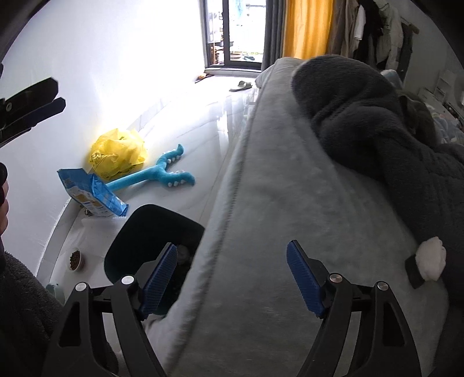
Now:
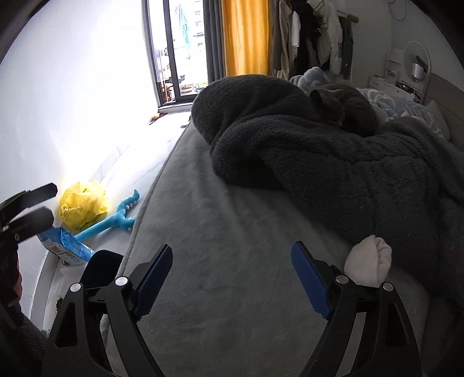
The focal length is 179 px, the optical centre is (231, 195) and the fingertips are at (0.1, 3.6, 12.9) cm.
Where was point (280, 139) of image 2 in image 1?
[399, 135]
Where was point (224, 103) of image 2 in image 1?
[341, 80]
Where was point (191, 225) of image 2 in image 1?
[308, 193]
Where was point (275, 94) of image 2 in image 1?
[381, 89]
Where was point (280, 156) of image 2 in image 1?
[397, 150]
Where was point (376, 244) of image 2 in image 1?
[439, 244]
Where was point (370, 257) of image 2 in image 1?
[436, 254]
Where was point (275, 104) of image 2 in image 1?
[382, 98]
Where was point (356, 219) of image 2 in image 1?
[429, 220]
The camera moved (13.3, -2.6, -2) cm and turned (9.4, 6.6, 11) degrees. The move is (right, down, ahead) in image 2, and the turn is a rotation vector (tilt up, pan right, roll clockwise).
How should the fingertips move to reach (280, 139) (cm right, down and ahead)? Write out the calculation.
Match in image 1: (399, 135)
Lens distortion: too large to triangulate
Estimated depth ~ 21.3 cm
Right of the camera ~ 6.2 cm
Down from the camera ~ -7.1 cm
From the fingertips = (right, down, depth) - fingertips = (6.2, -7.1, 21.3) - (0.1, 3.6, 12.9) = (6.1, -10.7, 8.4) cm
Would closing now pinch that exact spot? no
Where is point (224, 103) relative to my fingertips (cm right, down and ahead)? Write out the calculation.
Match in image 1: (341, 80)
Lens distortion: too large to triangulate
Estimated depth ~ 28.0 cm
Right of the camera ~ -1.3 cm
Down from the camera ~ -16.0 cm
From the fingertips = (right, down, depth) - fingertips = (-1.3, -16.0, 28.0) - (0.1, 3.6, 12.9) = (-1.4, -19.6, 15.1) cm
Would closing now pinch that exact spot? no
